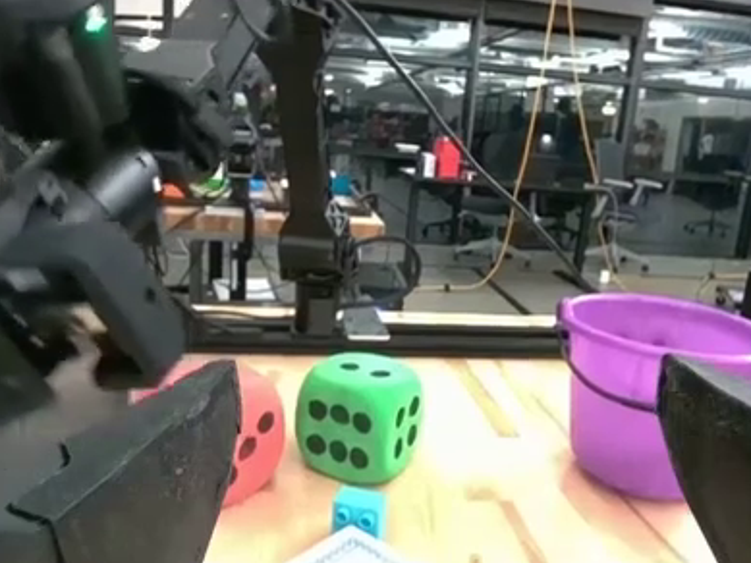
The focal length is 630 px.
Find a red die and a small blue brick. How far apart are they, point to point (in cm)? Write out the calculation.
Red die: pixel (261, 438), depth ~ 44.6 cm
Small blue brick: pixel (360, 504), depth ~ 39.6 cm
Difference across the image ~ 7.9 cm
Depth difference = 44.6 - 39.6 = 5.0 cm
Straight-line distance = sqrt(difference across the image**2 + depth difference**2) = sqrt(7.9**2 + 5.0**2) = 9.3 cm
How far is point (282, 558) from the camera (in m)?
0.391
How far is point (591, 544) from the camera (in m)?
0.429
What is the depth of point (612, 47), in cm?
469.2
